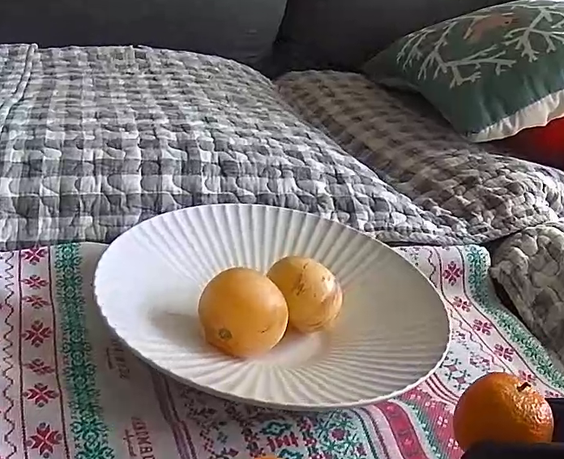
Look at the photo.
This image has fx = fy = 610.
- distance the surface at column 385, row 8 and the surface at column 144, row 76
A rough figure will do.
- Estimated: 43 cm.
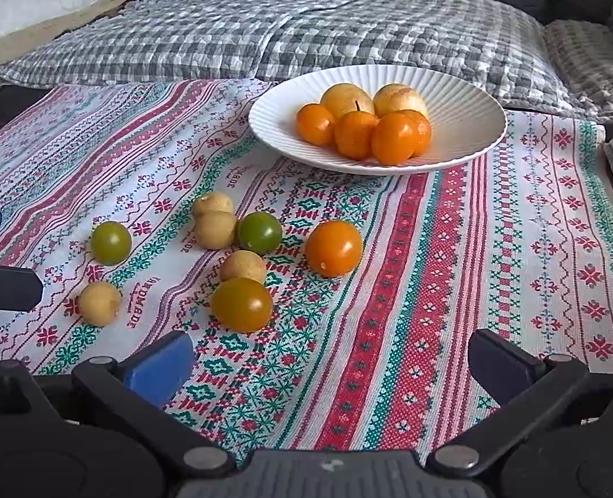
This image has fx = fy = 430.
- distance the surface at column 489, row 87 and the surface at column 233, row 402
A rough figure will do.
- Estimated: 37 cm.
